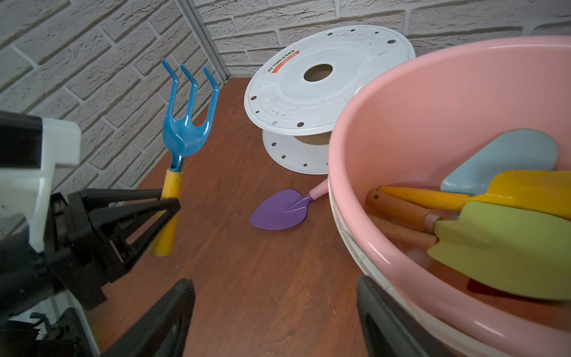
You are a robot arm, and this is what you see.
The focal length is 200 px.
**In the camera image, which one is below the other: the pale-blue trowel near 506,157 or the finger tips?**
the finger tips

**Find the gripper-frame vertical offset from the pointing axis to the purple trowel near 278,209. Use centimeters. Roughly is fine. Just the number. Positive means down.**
12

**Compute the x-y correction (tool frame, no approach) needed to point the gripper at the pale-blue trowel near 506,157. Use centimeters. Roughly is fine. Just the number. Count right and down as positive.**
23, -1

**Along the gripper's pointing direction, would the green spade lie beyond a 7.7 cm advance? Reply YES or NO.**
NO

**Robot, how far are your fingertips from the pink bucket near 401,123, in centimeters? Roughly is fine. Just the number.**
22

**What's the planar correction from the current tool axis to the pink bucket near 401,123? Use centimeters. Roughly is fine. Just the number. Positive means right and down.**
14, -4

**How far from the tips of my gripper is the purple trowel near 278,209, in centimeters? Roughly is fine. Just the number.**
26

